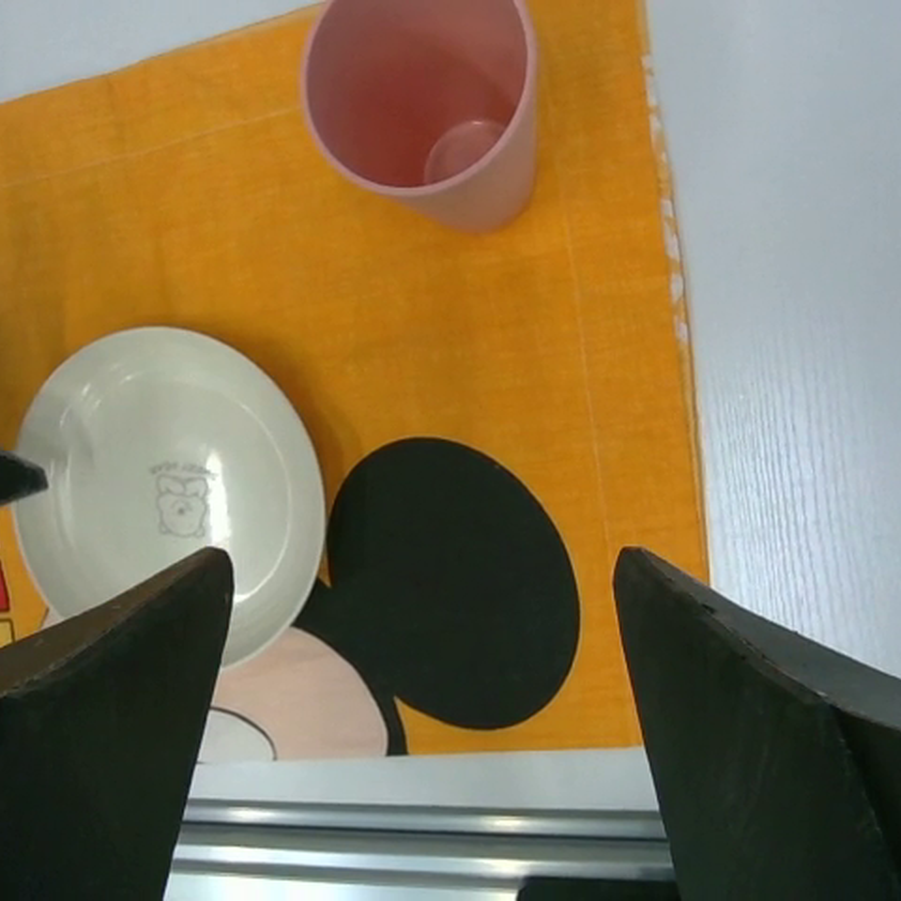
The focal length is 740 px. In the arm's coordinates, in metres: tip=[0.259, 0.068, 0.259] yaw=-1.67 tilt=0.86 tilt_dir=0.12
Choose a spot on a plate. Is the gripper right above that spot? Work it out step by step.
Plate: pixel (173, 451)
Spot straight below the gripper: (537, 480)
Offset right in the picture ≈ -0.211 m
Offset up in the picture ≈ 0.011 m
Picture right, in the arm's axes = (cos(yaw), sin(yaw)) = (cos(-1.67), sin(-1.67)) = (-0.099, -0.995)
Picture up, in the arm's axes = (-sin(yaw), cos(yaw)) = (0.995, -0.099)
Move = offset right * picture right + offset up * picture up = -0.211 * (-0.099, -0.995) + 0.011 * (0.995, -0.099) = (0.032, 0.209) m
Target = tip + move = (0.259, 0.068) + (0.032, 0.209) = (0.291, 0.277) m
Length of the move = sqrt(0.032^2 + 0.209^2) = 0.211 m
Lined up (within 0.02 m)? 0.211 >= 0.02, so no
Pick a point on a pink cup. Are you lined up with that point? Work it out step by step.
Pink cup: pixel (415, 85)
Spot straight below the gripper: (537, 480)
Offset right in the picture ≈ -0.052 m
Offset up in the picture ≈ 0.183 m
Picture right, in the arm's axes = (cos(yaw), sin(yaw)) = (cos(-1.67), sin(-1.67)) = (-0.099, -0.995)
Picture up, in the arm's axes = (-sin(yaw), cos(yaw)) = (0.995, -0.099)
Move = offset right * picture right + offset up * picture up = -0.052 * (-0.099, -0.995) + 0.183 * (0.995, -0.099) = (0.187, 0.034) m
Target = tip + move = (0.259, 0.068) + (0.187, 0.034) = (0.446, 0.102) m
Length of the move = sqrt(0.187^2 + 0.034^2) = 0.190 m
Lined up (within 0.02 m)? 0.190 >= 0.02, so no
